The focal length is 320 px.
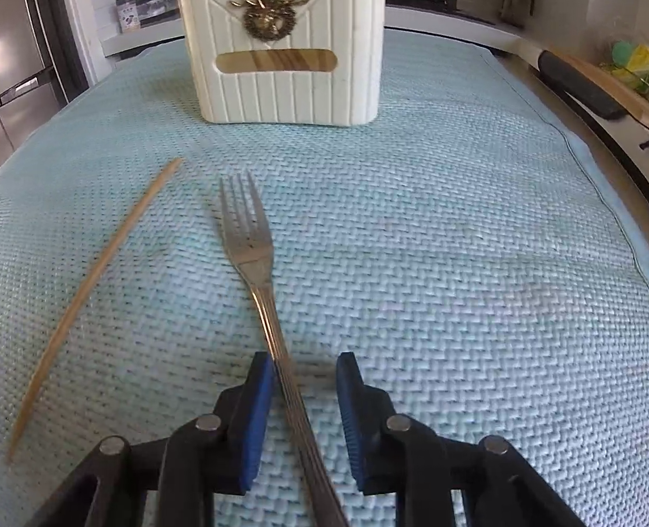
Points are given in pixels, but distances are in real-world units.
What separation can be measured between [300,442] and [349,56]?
23.7 centimetres

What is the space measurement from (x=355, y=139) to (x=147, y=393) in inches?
8.67

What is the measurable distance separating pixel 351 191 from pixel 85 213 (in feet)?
0.64

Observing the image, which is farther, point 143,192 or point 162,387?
point 143,192

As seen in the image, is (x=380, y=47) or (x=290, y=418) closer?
(x=290, y=418)

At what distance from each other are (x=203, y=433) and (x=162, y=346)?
77 mm

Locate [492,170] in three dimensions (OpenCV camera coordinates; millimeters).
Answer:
(132, -73, 222)

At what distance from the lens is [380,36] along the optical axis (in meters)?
0.20

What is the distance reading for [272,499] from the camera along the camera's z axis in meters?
0.09

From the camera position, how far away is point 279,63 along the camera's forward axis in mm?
211

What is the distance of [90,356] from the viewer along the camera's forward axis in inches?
4.83

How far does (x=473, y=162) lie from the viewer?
0.744ft

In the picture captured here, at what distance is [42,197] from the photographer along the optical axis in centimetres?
21.3

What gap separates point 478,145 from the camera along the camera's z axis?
24.6 centimetres

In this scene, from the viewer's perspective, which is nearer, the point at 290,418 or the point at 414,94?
the point at 290,418

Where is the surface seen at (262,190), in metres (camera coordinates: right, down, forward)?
(-0.038, -0.046, 0.197)

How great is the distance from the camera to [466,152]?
235 mm
